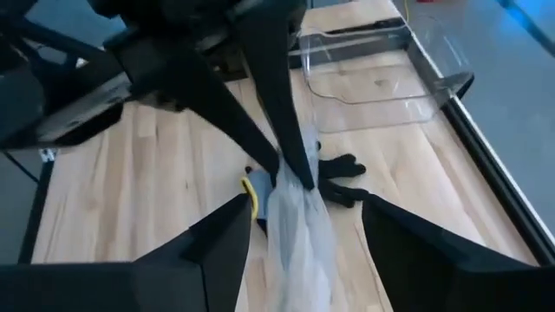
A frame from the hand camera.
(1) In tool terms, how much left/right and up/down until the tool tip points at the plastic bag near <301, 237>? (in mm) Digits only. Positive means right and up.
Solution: -2, -19
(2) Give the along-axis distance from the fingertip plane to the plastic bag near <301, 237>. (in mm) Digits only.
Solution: 5
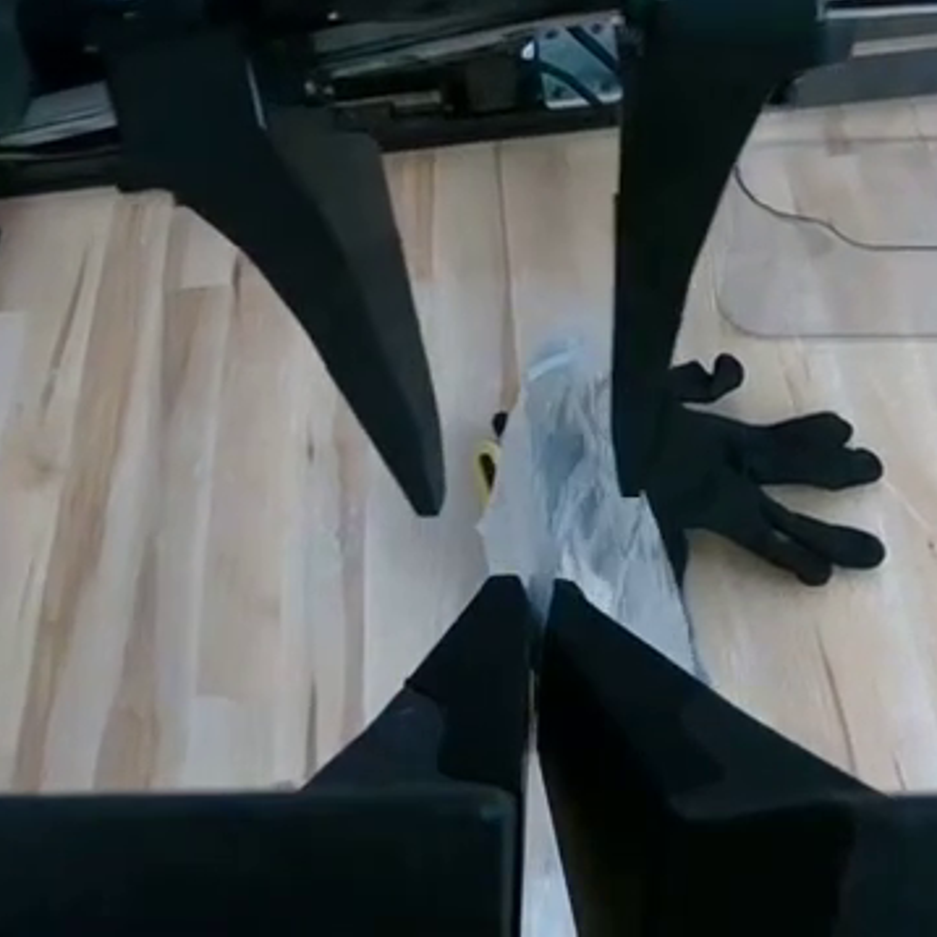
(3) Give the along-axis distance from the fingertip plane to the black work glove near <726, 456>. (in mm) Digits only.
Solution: 291
